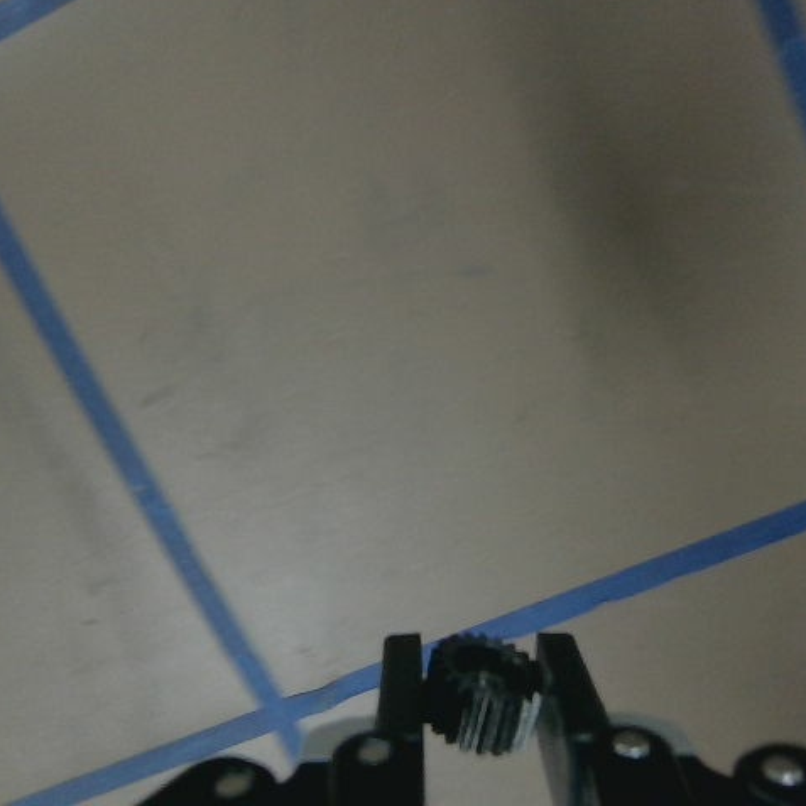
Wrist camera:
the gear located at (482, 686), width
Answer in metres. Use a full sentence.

In reality, the gear located at (482, 686) is 0.020 m wide.

